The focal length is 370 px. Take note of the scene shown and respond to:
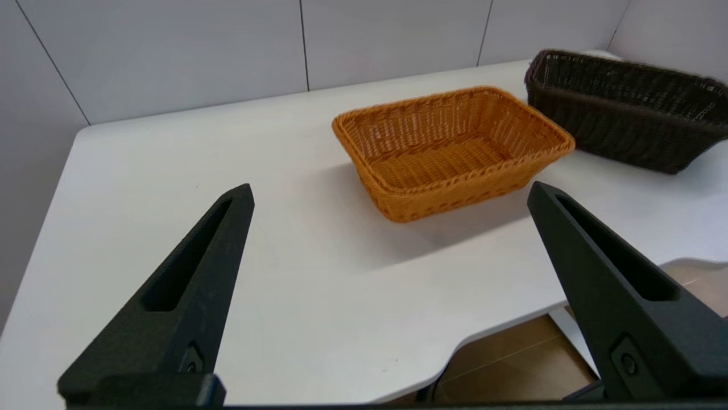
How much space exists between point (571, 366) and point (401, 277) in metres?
0.924

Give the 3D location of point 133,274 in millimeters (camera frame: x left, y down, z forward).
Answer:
(272, 74, 420)

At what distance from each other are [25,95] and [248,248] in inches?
17.99

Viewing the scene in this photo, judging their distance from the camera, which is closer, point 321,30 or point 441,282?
point 441,282

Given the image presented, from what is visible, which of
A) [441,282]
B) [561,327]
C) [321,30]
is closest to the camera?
[441,282]

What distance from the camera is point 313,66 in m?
0.712

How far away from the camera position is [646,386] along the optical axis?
0.235 feet

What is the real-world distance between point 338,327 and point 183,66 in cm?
52.1

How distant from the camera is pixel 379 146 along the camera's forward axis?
55.5 cm

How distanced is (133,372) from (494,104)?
1.951ft

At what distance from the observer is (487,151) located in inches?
23.20

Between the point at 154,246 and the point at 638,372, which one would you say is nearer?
the point at 638,372

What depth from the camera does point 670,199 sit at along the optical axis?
55.3 cm

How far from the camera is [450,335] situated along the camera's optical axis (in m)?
0.385

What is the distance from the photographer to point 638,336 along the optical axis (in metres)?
0.073

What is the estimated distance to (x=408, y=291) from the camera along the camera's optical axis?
42.0 centimetres

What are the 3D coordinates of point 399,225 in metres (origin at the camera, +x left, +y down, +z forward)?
(-0.040, 0.020, 0.491)

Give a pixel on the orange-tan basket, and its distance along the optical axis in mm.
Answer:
(450, 150), 589 mm
